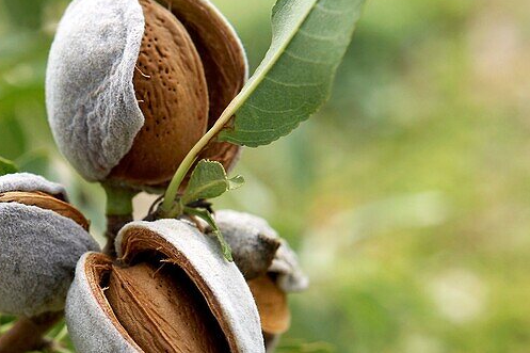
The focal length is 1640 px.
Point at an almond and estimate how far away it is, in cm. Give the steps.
Pixel: (165, 99)
Opposite edges: (156, 183), (172, 13)
Apparent size = √((172 − 156)² + (183 − 13)²) = 171 px
Actual size ≈ 3.0 cm
Depth = focal length × actual size ÷ apparent size = 1640 × 3.0 ÷ 171 = 28.8 cm
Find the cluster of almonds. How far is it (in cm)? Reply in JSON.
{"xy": [149, 269], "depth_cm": 28.6}
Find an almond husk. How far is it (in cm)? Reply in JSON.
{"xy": [206, 46], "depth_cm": 29.9}
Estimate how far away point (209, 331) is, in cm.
28.4
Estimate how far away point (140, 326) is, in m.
0.277
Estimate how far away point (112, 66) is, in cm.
28.1
